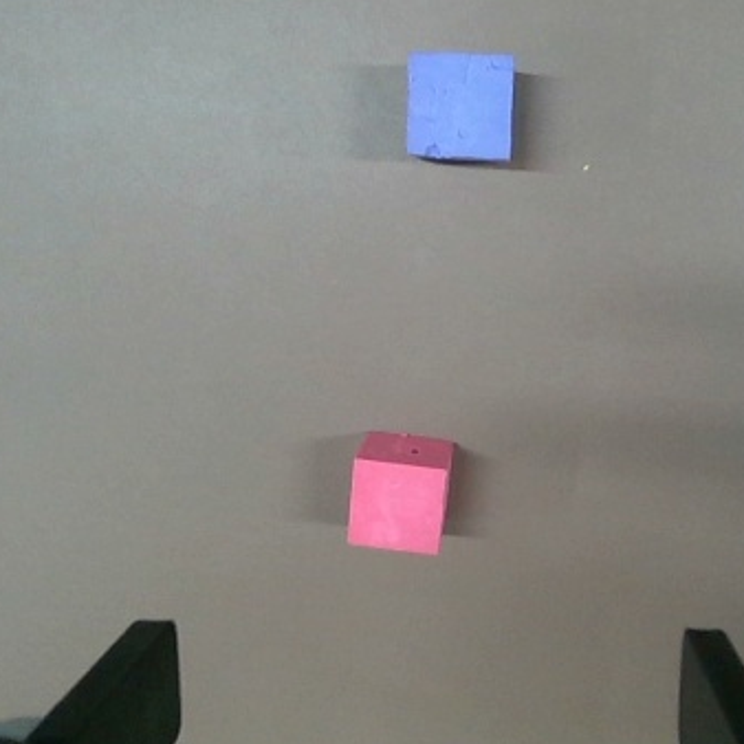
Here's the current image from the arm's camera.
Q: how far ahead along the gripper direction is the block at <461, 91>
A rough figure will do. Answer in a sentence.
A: Looking down the gripper's axis, the fingertips are behind the block at <461, 91> by 14 in.
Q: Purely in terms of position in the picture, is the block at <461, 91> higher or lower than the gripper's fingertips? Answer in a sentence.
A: The block at <461, 91> is higher in the picture.
